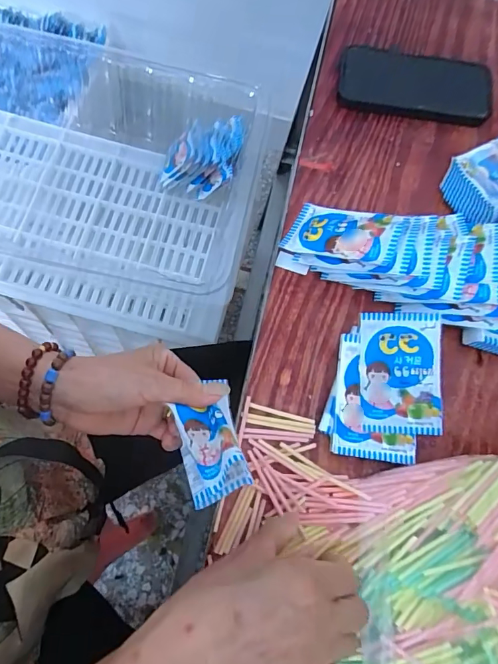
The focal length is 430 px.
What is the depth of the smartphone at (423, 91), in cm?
47.8
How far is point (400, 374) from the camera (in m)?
0.372
